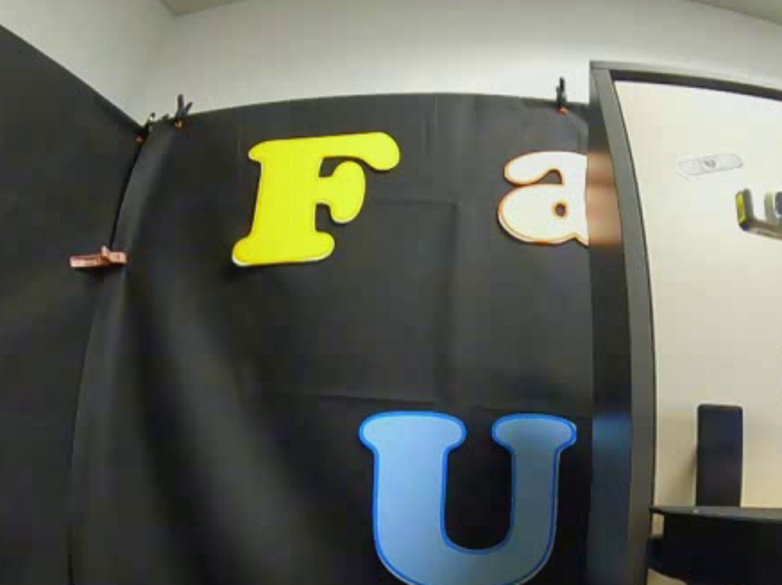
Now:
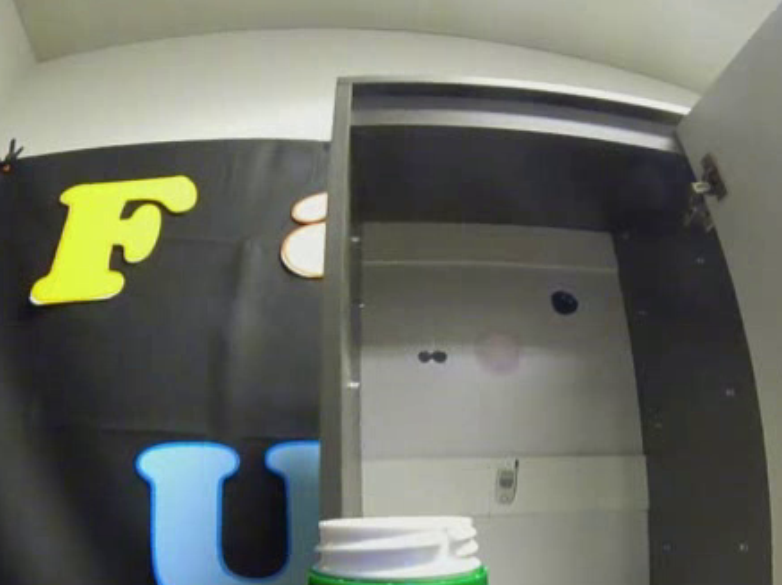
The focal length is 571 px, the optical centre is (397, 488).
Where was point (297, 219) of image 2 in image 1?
[511, 179]
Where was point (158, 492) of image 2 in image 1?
[381, 461]
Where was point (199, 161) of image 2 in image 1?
[394, 117]
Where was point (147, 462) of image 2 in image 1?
[370, 430]
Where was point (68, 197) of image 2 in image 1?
[258, 154]
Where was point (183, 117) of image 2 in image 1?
[364, 69]
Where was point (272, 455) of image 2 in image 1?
[499, 426]
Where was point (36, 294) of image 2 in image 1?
[238, 255]
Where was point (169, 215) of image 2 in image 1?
[372, 173]
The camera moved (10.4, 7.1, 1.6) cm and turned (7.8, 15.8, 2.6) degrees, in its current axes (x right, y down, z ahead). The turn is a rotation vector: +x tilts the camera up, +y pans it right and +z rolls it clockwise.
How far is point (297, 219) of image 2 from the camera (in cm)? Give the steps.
Match in image 1: (511, 179)
Lens distortion: too large to triangulate
Depth ≈ 92.1 cm
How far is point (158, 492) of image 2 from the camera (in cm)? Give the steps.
Match in image 1: (381, 461)
Lens distortion: too large to triangulate
Depth ≈ 80.7 cm
